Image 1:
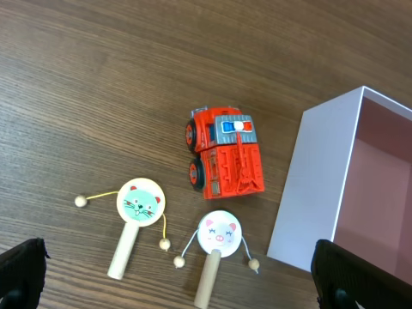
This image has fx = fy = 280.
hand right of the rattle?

Nope

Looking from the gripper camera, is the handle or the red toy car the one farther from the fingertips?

The handle

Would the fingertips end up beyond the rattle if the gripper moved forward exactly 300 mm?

Yep

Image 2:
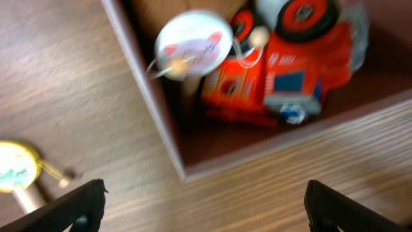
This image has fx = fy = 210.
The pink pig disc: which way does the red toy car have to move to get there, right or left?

Left

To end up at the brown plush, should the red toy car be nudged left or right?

Left

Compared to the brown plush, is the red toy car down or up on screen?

Down

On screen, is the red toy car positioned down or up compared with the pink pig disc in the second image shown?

Down

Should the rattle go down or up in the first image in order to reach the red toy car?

Up

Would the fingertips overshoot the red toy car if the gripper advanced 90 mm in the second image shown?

Yep

